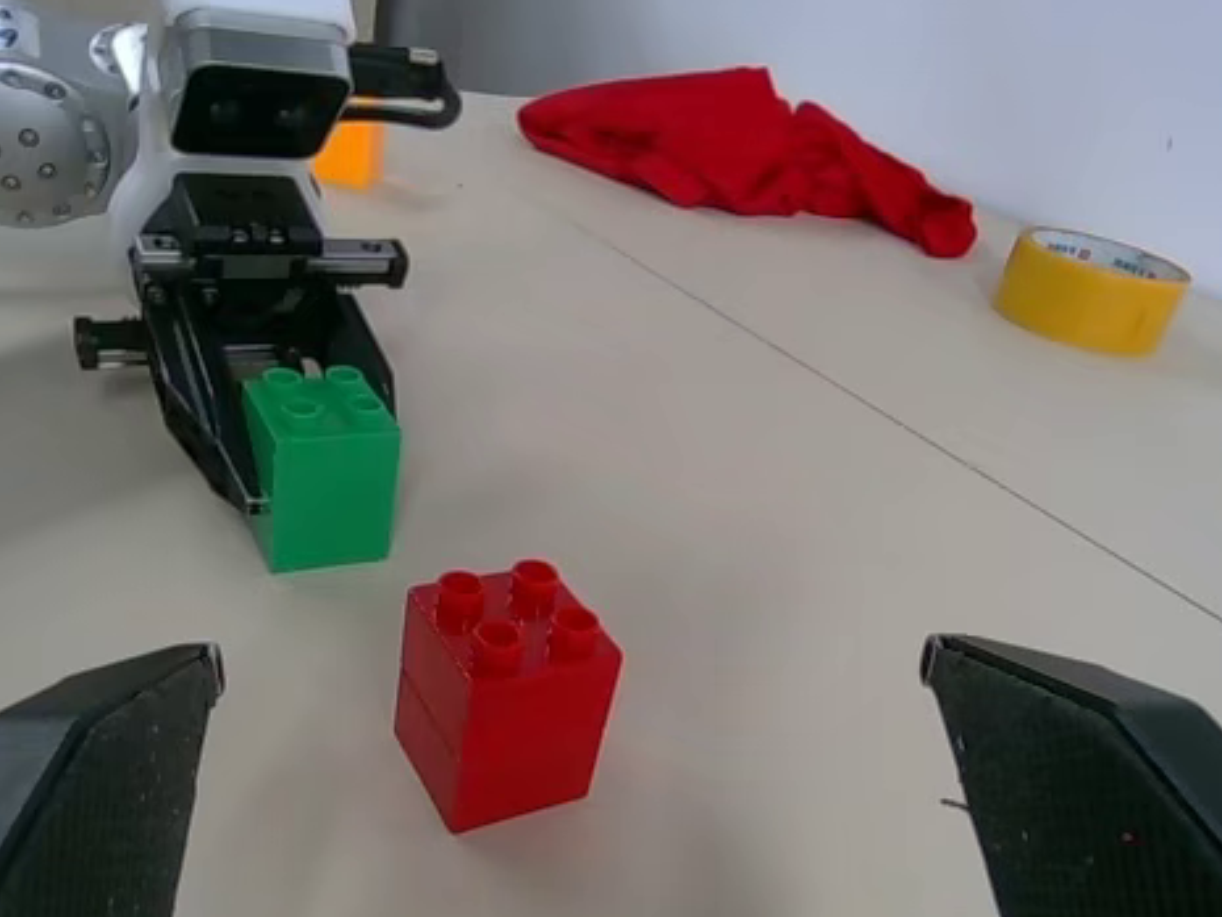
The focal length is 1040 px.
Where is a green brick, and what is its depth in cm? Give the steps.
Pixel: (321, 434)
Edges: (319, 379), (332, 563)
Apparent size = √((332 - 319)² + (563 - 379)²) = 184 px
Actual size ≈ 4.6 cm
Distance from the camera = focal length · actual size / apparent size = 1040 · 4.6 / 184 = 26.0 cm
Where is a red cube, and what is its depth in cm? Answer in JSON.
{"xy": [508, 666], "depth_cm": 18.4}
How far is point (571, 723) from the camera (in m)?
0.197
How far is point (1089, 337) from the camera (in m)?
0.531
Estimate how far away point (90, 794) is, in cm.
7.4
